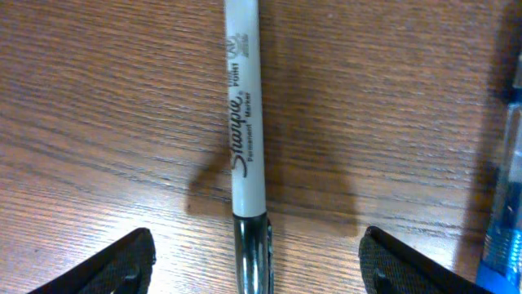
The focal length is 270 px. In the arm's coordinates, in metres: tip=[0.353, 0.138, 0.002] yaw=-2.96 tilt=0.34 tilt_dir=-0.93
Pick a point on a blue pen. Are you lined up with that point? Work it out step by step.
Blue pen: at (499, 268)
Where the gripper would land: (259, 241)
Error right in the image ≈ 0.082 m
Error up in the image ≈ -0.006 m
Image right, in the arm's axes = (cos(yaw), sin(yaw)) = (cos(-2.96), sin(-2.96)) = (-0.984, -0.181)
Image up, in the arm's axes = (-sin(yaw), cos(yaw)) = (0.181, -0.984)
Move = error right · image right + error up · image up = 0.082 · (-0.984, -0.181) + (-0.006) · (0.181, -0.984) = (-0.082, -0.009) m
New position = tip + move = (0.353, 0.138) + (-0.082, -0.009) = (0.271, 0.129) m
Distance to move = √((-0.082)² + (-0.009)²) = 0.082 m
Lined up (within 0.02 m)? 0.082 ≥ 0.02, so no
